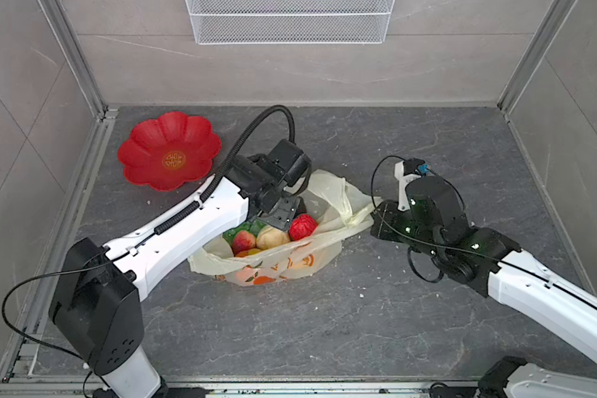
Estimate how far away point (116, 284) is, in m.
0.433
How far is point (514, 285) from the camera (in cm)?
52.7
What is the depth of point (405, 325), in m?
0.851
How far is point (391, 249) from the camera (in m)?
0.955
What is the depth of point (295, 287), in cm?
89.7
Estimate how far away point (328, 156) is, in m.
1.120
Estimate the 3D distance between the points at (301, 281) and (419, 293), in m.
0.246
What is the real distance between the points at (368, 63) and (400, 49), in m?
0.096
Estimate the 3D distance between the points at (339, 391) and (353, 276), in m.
0.221
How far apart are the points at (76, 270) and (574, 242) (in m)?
1.075
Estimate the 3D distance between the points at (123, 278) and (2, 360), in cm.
64.9
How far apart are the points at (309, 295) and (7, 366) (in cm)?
61.7
